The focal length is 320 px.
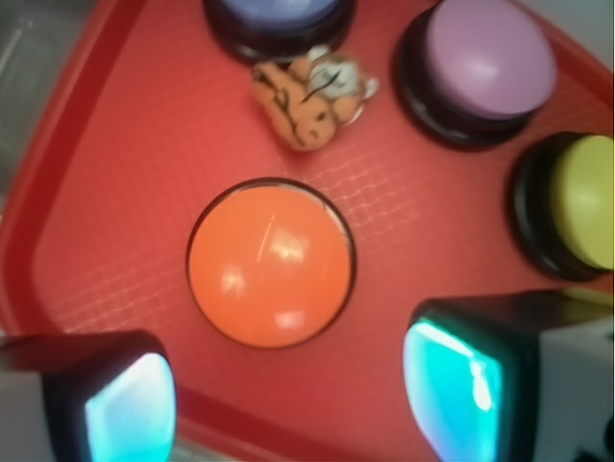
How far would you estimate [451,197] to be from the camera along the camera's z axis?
18.2cm

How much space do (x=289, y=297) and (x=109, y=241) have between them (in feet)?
0.36

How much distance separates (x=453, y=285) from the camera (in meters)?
0.18

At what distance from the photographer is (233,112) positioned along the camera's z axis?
181 millimetres

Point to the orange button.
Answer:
(268,263)

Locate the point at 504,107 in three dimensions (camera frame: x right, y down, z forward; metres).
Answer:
(0.110, -0.066, 0.156)

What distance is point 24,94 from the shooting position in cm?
18.6

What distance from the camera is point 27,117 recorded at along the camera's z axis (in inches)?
7.26

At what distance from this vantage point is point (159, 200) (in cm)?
17.8

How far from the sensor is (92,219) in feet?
0.58

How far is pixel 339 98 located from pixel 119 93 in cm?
12.9

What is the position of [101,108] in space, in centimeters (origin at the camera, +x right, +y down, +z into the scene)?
(-11.2, -7.5, 18.0)

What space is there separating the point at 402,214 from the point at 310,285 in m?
0.07

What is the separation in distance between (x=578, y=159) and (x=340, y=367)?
0.558 ft

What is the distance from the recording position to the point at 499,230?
181 millimetres
